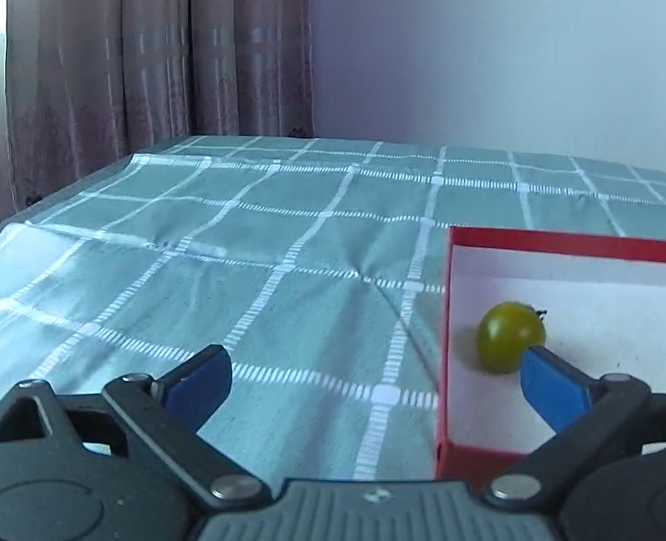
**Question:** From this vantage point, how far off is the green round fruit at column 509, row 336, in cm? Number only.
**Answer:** 21.6

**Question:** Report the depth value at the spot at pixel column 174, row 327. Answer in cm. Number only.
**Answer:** 27.3

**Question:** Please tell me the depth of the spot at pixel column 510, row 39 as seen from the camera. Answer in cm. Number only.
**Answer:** 99.2

